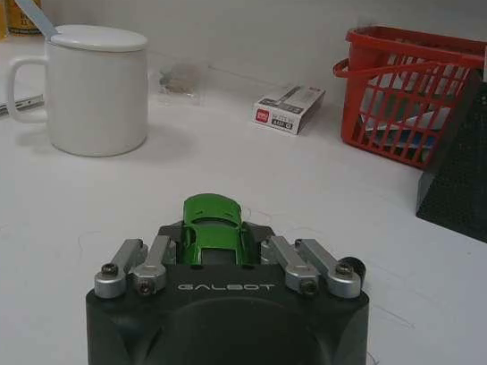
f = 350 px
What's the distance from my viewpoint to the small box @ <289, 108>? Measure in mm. 408 millimeters.
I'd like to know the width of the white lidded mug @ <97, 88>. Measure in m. 0.111 meters.
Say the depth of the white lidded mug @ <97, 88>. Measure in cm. 27.5 centimeters.
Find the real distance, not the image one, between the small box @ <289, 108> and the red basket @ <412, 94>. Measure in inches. 5.0 inches.
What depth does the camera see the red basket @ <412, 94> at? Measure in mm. 323 millimeters.
